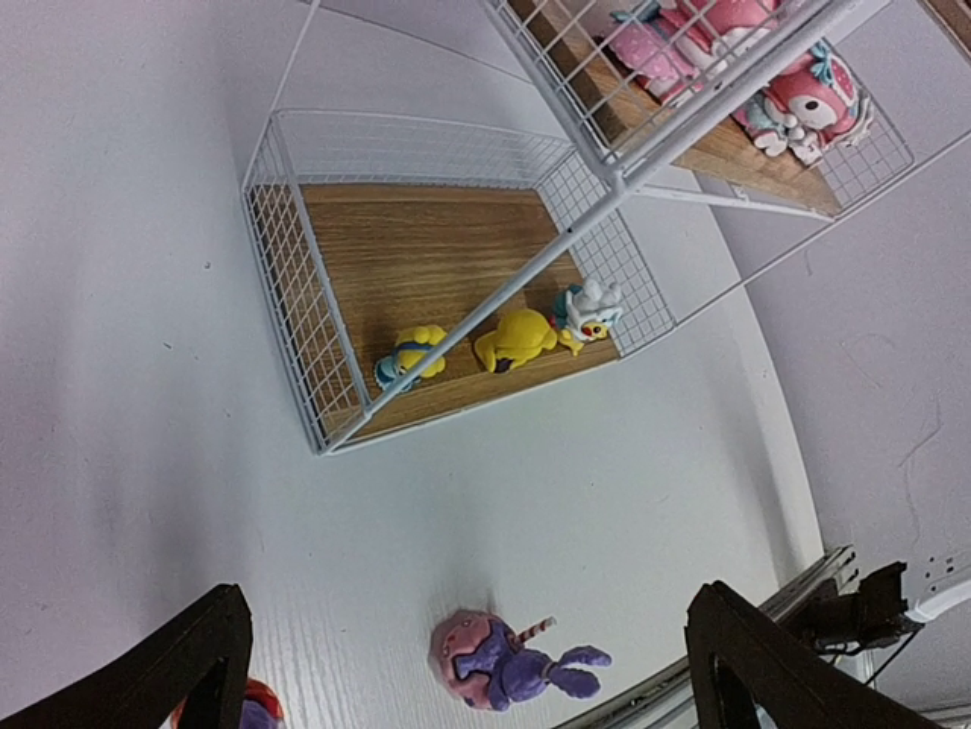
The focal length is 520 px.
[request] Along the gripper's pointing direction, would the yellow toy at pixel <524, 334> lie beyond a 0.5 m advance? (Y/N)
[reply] N
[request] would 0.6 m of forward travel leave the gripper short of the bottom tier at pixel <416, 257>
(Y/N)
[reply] N
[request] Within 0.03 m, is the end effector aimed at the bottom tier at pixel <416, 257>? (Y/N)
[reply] N
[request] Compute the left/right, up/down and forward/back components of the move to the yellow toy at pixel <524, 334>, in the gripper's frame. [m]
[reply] right by 0.034 m / down by 0.045 m / forward by 0.252 m
